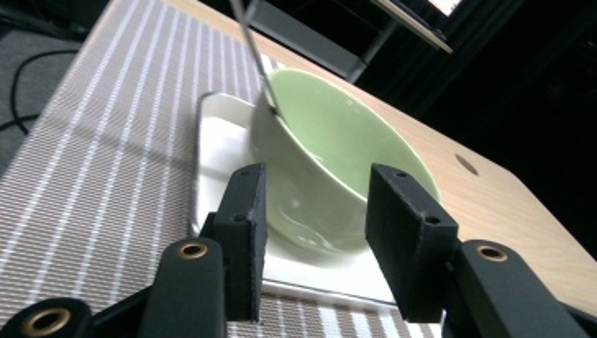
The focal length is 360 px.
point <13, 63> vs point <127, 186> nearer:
point <127, 186>
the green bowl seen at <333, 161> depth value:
10 in
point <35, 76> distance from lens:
45 in
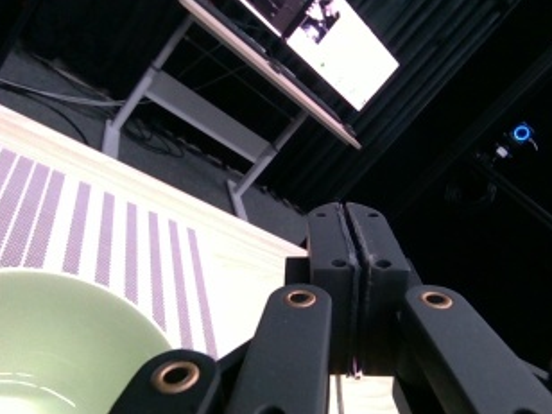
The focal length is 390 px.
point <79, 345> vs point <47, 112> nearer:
point <79, 345>
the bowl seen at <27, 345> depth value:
8 in
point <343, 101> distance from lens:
90 in
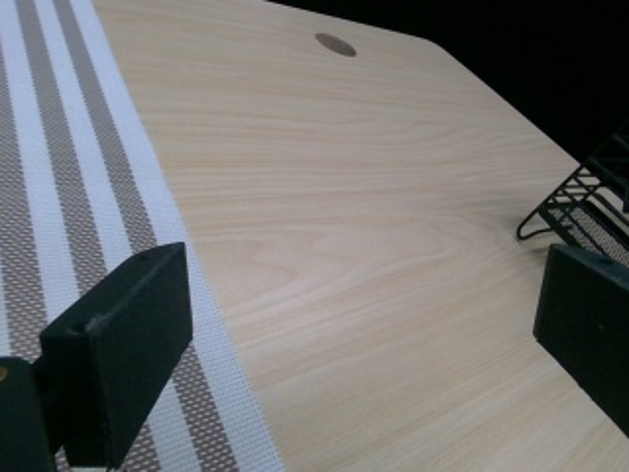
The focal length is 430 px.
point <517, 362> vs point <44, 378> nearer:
point <44, 378>
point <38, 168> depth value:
8 in
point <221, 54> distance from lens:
14 in
